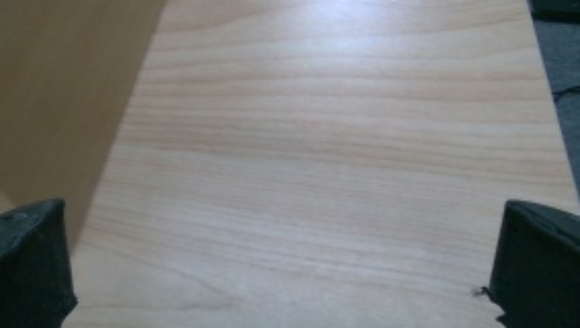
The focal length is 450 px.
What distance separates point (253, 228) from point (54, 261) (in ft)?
0.23

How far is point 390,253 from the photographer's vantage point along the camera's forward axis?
137mm

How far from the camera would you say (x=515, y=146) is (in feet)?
0.53

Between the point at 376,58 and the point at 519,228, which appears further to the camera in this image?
the point at 376,58

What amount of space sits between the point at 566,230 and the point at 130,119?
0.446 ft

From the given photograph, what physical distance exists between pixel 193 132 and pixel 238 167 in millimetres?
22

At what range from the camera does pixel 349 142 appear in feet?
0.52

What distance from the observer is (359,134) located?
0.16 metres

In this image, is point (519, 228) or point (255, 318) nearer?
point (519, 228)

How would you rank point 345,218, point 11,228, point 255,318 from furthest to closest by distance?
point 345,218 > point 255,318 > point 11,228

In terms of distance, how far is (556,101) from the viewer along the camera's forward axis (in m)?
1.11

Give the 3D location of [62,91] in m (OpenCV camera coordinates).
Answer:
(-0.063, -0.020, 0.117)

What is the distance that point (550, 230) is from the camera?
0.264ft

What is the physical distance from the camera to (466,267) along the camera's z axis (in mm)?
136

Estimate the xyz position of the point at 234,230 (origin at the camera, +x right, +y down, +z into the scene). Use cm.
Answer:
(-1.8, 2.1, 13.8)

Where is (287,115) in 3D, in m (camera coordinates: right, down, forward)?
(-0.001, -0.017, 0.165)

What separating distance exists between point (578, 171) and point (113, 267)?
3.590 ft

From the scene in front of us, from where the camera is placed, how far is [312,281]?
130 mm

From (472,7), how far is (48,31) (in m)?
0.17

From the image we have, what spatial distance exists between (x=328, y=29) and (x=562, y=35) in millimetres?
1275

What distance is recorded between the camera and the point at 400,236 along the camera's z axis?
140mm

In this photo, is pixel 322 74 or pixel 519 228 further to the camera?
pixel 322 74

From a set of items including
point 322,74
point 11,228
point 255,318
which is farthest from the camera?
point 322,74
